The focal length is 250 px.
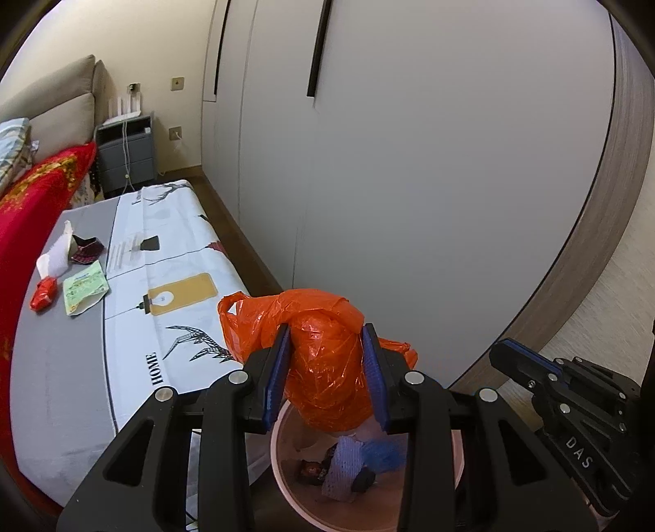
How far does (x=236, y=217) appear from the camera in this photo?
97.8cm

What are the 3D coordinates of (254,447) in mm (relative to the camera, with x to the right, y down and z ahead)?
(-90, 222, 242)

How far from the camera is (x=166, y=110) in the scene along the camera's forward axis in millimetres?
1106

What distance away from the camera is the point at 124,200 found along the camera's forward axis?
20.65 inches

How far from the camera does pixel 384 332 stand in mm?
419

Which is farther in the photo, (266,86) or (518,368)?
(266,86)

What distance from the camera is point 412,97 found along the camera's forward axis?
0.819ft

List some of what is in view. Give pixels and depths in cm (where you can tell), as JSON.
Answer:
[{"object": "pink bin", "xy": [283, 482]}, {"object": "white tissue", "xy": [55, 254]}, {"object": "green packet", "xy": [83, 288]}, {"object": "red wrapper", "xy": [42, 293]}, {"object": "dark wrapper", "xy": [85, 252]}, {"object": "crumpled orange plastic bag", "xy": [327, 368], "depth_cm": 10.0}]

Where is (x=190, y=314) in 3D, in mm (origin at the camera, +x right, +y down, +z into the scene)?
(-189, 66, 305)

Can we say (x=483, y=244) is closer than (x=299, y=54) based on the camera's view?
Yes

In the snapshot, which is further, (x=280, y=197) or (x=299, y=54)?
(x=280, y=197)

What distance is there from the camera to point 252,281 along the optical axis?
31.57 inches

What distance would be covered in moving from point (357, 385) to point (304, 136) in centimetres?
47.2

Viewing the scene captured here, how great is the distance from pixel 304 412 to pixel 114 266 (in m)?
0.450

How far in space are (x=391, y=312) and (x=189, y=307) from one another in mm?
308

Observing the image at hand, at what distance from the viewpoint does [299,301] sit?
117 millimetres

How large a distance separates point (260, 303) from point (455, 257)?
0.241 m

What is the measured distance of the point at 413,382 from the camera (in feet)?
0.236
